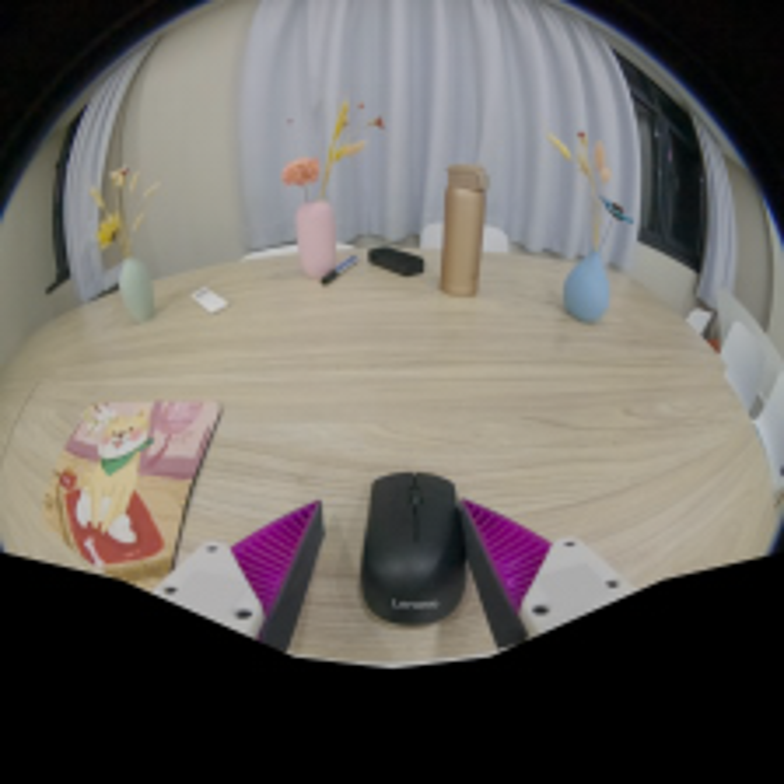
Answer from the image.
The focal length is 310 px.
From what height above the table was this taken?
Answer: It's 7.6 inches up.
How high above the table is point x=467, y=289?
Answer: It's 0.6 inches up.
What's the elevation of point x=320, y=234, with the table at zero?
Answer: It's 3.5 inches up.
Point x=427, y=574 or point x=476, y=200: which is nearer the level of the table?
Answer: Point x=427, y=574 is lower.
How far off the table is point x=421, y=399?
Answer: It's 0.0 inches up.
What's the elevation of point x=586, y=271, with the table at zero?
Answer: It's 3.6 inches up.
